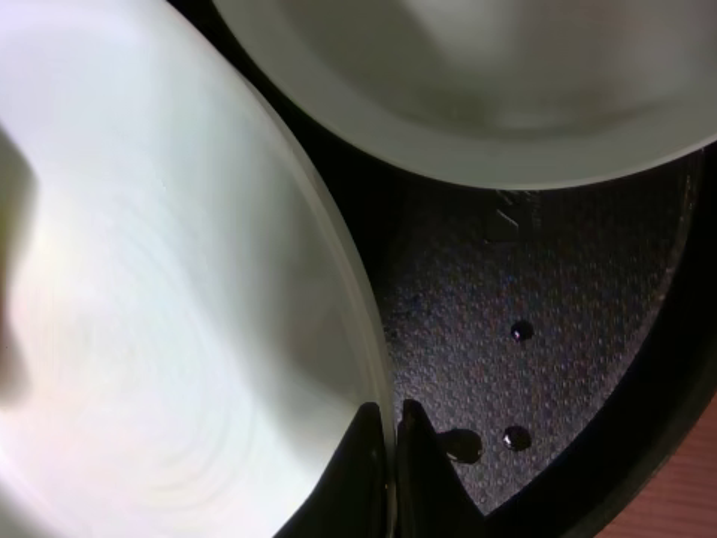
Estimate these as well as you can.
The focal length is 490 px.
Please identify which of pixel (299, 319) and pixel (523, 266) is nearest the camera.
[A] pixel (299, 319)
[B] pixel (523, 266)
A

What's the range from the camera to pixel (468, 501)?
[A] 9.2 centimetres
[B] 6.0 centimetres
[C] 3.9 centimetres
B

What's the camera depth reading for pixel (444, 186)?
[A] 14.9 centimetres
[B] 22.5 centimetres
A

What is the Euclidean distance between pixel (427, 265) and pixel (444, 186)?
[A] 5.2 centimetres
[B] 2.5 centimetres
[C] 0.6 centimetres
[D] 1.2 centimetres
B

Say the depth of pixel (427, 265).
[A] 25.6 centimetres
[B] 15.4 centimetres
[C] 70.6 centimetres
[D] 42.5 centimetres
B

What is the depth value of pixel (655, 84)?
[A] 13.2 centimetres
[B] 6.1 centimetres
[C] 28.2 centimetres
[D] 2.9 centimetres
A

